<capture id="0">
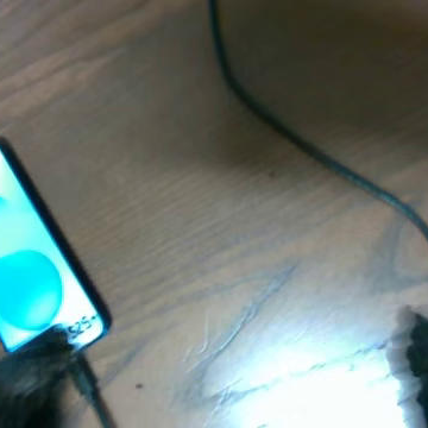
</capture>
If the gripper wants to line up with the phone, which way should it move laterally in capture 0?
left
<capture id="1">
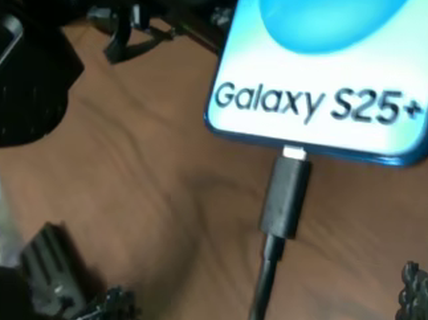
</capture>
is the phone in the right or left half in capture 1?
right
